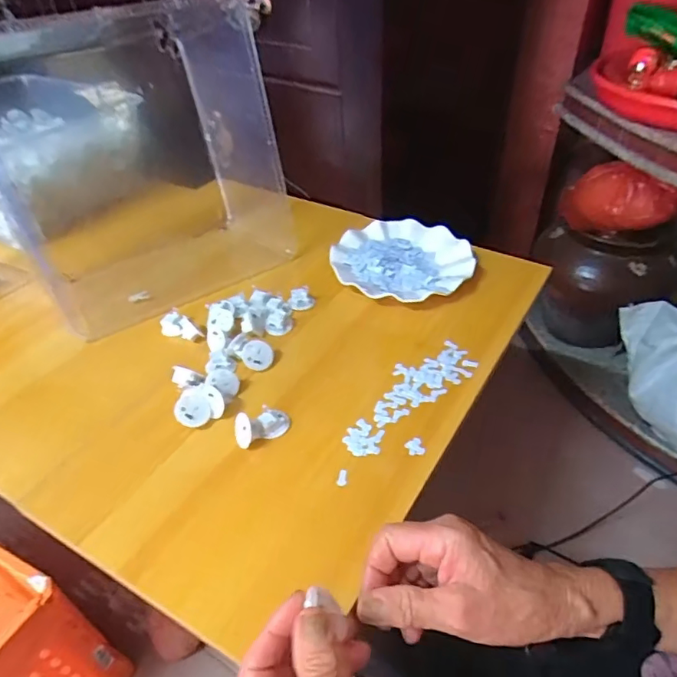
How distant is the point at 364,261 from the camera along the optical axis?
703mm

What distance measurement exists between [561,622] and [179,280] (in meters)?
0.616

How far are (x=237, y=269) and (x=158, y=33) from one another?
0.301 meters

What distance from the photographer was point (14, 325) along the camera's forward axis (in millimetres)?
664

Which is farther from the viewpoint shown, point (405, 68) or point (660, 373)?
point (405, 68)

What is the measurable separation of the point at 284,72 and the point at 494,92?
1.586 ft

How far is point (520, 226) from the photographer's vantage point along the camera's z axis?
1442mm

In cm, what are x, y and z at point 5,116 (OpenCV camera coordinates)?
(-56.9, -37.7, 97.0)

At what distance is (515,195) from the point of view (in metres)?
1.351

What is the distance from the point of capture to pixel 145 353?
61.4cm

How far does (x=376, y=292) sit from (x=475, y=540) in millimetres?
405

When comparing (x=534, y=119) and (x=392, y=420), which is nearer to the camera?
(x=392, y=420)

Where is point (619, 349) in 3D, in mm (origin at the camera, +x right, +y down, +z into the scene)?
(653, 28, 1193)

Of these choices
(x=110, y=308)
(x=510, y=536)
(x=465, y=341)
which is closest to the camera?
(x=465, y=341)

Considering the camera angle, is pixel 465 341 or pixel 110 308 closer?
pixel 465 341

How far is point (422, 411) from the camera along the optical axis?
0.525 meters

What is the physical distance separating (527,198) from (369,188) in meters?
0.478

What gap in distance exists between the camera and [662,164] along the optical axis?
0.815 meters

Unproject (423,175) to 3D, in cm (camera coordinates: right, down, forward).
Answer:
(22.0, -40.9, 137.4)

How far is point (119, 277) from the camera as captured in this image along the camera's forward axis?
2.461 ft

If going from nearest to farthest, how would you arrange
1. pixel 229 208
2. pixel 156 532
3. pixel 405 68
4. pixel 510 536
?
pixel 156 532
pixel 229 208
pixel 510 536
pixel 405 68

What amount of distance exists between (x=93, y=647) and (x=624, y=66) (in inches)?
48.73

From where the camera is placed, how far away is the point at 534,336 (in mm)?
1302
